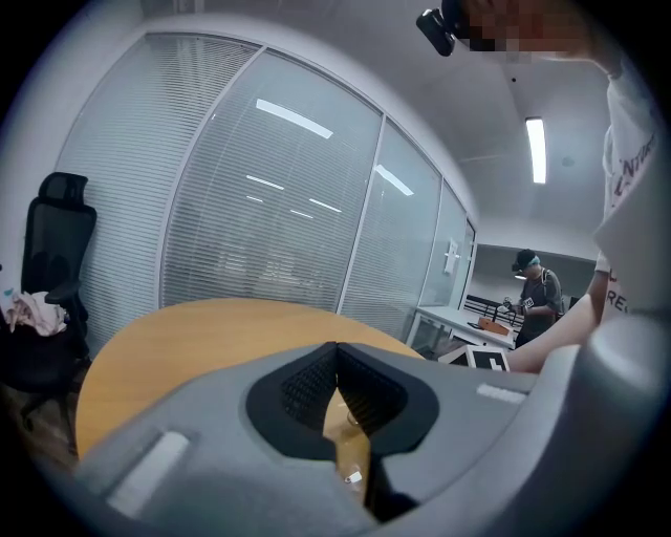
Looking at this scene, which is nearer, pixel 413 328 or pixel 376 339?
pixel 376 339

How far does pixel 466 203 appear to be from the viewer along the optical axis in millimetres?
2149

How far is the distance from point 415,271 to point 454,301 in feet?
5.684

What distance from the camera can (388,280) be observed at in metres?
1.318

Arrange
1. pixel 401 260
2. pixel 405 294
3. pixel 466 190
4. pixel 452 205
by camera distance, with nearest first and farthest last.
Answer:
pixel 401 260 < pixel 405 294 < pixel 452 205 < pixel 466 190

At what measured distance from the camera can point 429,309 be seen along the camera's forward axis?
5.392 ft

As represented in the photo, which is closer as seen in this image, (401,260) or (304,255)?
(304,255)

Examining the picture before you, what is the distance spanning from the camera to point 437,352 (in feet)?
6.994

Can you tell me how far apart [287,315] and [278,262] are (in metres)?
0.307

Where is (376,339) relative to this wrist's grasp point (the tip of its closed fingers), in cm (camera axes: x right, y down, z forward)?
(17.9, 28.0, 54.2)

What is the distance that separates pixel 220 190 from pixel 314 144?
23.76 inches

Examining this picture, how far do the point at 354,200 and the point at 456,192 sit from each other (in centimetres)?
191.1

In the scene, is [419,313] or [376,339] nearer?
[376,339]

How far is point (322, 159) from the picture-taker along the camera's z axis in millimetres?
876

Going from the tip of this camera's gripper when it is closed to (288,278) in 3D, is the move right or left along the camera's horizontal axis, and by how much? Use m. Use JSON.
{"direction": "left", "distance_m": 0.275}

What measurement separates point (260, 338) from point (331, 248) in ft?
2.248

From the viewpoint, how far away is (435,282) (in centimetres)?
182.6

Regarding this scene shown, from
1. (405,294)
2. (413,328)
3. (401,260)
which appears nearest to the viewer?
(401,260)

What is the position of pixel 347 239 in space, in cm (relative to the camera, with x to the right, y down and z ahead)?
(8.5, -16.7, 105.2)

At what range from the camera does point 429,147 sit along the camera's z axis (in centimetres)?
143.6

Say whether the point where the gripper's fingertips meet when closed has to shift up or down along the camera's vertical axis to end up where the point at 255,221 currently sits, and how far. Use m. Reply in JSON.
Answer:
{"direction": "up", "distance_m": 0.275}

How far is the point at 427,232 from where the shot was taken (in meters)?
1.541

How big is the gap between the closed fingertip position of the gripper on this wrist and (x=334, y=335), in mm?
557

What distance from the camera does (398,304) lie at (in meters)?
1.463

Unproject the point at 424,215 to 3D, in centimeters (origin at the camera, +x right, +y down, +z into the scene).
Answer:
(92.2, -50.6, 147.2)

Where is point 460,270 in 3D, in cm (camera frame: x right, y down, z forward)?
(221.9, 10.1, 236.0)

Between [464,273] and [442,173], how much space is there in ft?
6.567
